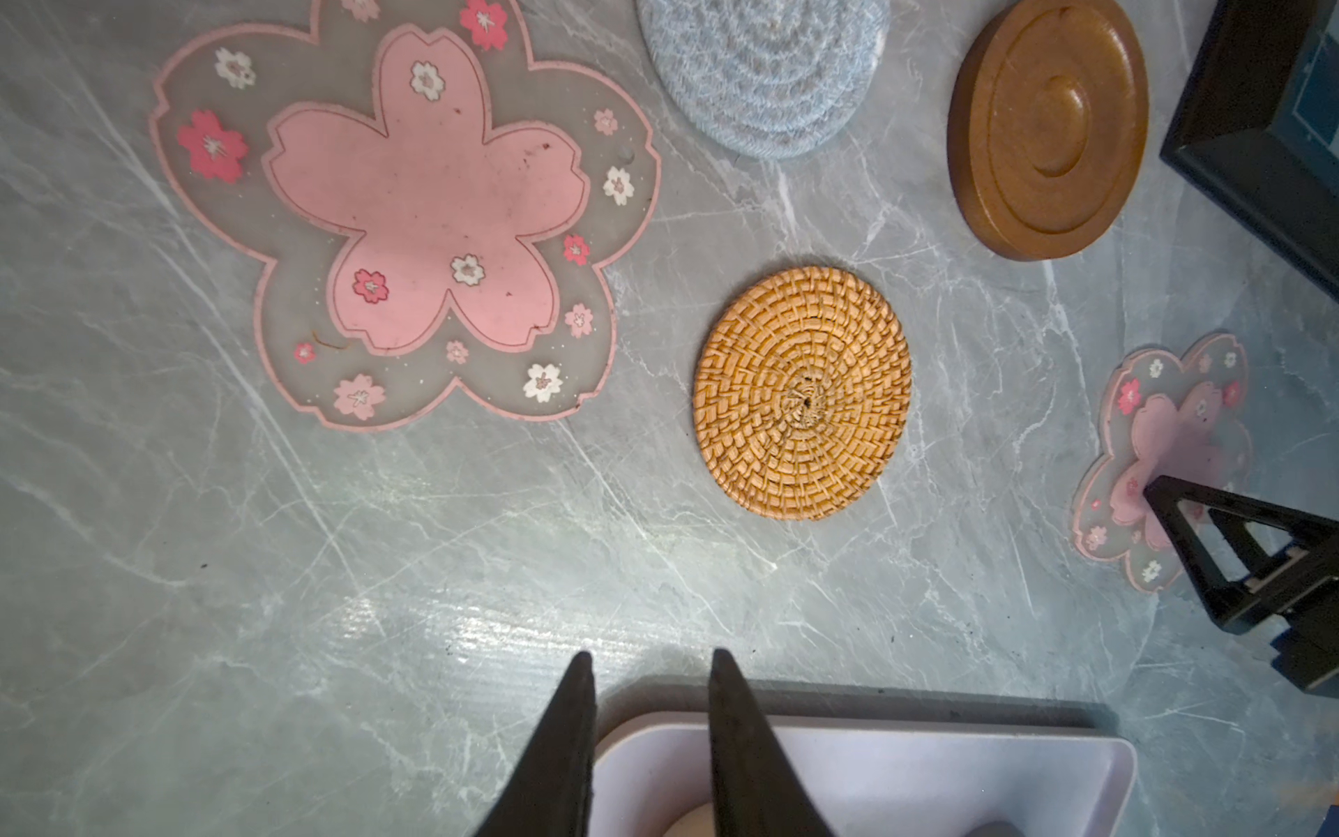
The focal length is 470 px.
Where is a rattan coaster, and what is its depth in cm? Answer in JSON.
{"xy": [802, 393], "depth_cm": 20.8}
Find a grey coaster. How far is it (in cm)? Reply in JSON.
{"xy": [764, 68], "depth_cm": 17.9}
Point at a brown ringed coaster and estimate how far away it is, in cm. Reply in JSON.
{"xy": [1048, 111], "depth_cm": 21.6}
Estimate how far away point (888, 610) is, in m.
0.248
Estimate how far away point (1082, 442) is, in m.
0.266
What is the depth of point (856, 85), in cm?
19.0
